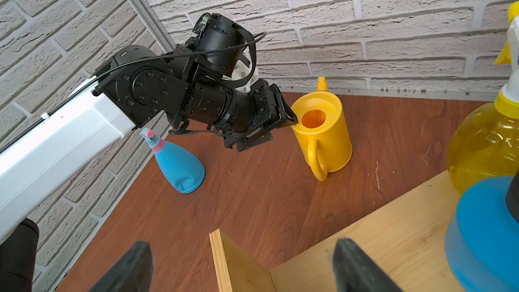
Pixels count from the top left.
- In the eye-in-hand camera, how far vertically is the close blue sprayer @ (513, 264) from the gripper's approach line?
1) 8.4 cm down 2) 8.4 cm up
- 1
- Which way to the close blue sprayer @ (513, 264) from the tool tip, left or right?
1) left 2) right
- 2
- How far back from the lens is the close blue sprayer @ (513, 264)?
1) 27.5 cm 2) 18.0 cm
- 2
